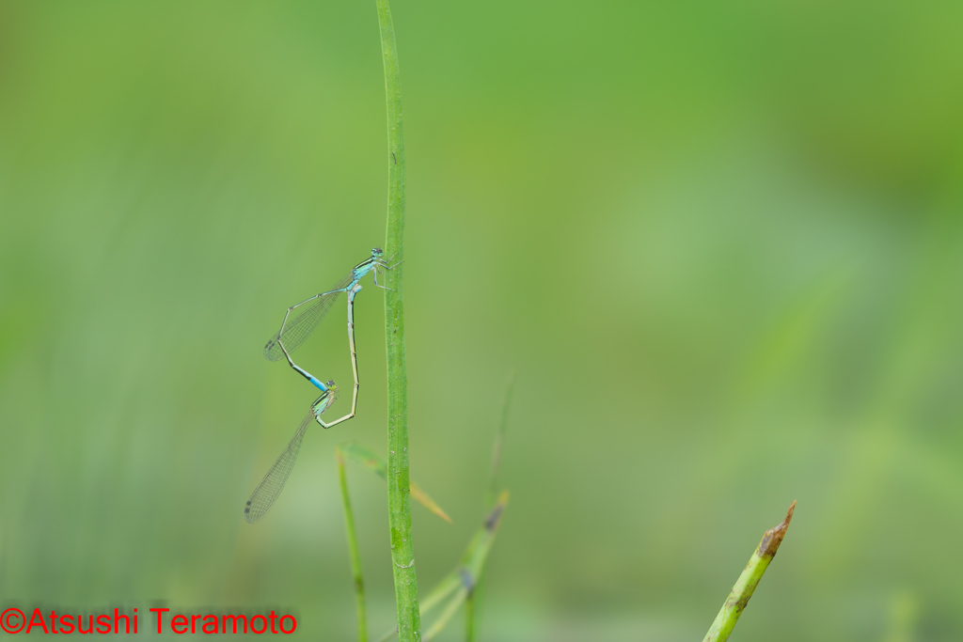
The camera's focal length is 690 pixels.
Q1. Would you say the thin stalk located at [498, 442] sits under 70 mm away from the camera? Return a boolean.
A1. false

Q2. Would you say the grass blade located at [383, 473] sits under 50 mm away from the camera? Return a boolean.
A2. false

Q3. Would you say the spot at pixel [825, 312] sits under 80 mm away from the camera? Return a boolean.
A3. false

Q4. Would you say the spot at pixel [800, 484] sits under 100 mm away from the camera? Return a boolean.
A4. false

